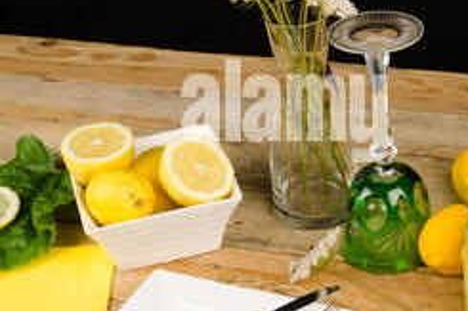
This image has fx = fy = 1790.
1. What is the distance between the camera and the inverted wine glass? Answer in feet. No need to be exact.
5ft
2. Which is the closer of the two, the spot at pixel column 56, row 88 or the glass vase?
the glass vase
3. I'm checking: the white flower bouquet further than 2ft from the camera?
yes
